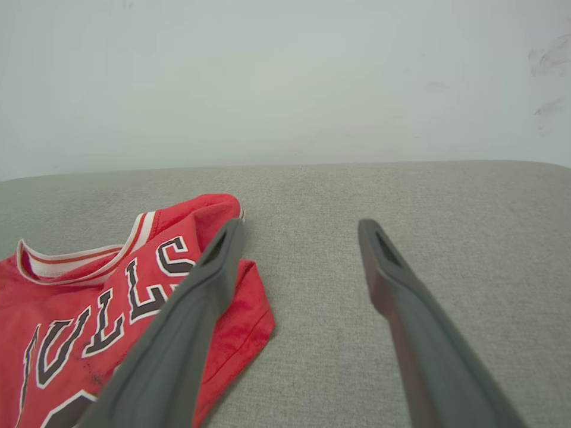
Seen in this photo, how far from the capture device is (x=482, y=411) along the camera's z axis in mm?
51

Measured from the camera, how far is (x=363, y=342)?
0.21 metres

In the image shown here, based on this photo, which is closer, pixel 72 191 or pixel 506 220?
pixel 506 220

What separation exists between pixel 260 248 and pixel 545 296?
0.25 metres

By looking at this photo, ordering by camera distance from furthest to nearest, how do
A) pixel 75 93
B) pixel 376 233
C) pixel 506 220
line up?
pixel 75 93, pixel 506 220, pixel 376 233

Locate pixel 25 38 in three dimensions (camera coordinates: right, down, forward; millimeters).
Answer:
(-542, -365, 589)

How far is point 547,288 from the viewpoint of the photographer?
0.748 feet

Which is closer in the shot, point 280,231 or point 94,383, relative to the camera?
point 94,383

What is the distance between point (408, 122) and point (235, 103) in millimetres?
350

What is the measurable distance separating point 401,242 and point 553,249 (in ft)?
0.47

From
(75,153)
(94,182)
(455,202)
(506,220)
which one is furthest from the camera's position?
(75,153)

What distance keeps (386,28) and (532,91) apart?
0.951ft

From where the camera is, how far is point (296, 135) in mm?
615

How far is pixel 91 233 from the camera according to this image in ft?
1.18

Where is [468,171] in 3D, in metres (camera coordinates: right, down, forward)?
(0.256, -0.060, 0.392)

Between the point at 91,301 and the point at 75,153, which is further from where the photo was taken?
the point at 75,153

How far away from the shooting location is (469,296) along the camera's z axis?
0.23m

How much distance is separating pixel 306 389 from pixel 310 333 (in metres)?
0.04

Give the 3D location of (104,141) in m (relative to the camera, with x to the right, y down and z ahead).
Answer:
(-0.438, -0.176, 0.710)

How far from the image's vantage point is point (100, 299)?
228 mm

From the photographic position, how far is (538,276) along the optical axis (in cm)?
23.8

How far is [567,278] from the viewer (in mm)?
233

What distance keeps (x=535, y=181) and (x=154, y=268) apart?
0.45 meters
